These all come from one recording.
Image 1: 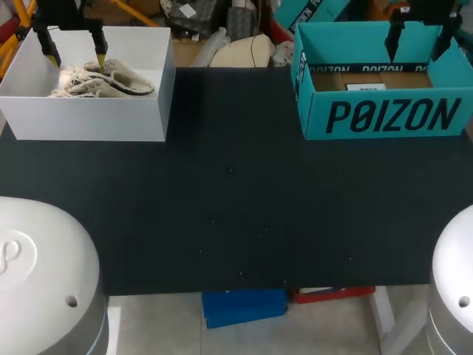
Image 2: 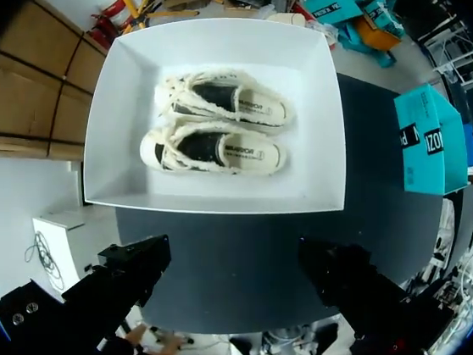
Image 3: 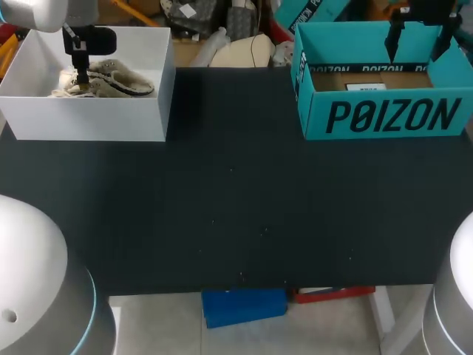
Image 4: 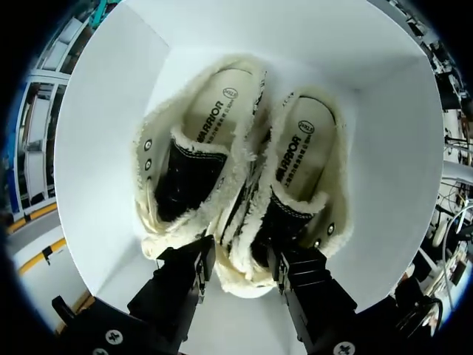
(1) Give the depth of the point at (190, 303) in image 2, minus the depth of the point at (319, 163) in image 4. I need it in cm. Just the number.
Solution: 20.3
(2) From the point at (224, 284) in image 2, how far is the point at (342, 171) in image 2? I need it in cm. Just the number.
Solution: 32.8
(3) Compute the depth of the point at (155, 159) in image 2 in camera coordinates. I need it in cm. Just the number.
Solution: 28.5
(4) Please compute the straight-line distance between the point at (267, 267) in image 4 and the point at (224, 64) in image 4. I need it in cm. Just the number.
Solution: 21.0
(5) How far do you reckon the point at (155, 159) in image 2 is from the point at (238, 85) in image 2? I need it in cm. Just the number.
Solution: 18.9
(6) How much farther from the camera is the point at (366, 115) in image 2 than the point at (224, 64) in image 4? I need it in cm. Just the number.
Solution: 22.1
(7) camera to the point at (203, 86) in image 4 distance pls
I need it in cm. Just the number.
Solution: 13.6
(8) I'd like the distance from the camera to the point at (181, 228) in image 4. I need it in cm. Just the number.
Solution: 11.5
